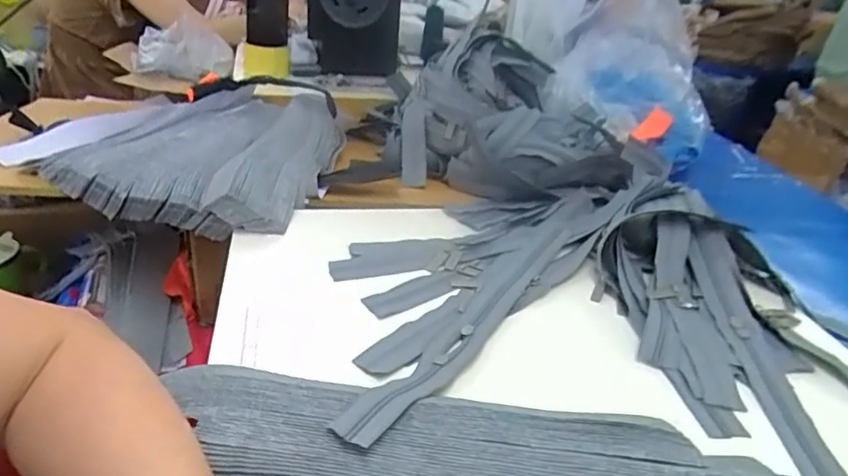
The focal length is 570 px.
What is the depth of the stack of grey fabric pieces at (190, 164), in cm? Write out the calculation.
Endpoints: (37, 172), (343, 145)
Real size ≈ 39.0 cm
Size in the image = √((343 - 37)² + (172 - 145)²) = 307 px
Distance = focal length × real size / size in the image = 570 × 39.0 / 307 = 72.4 cm
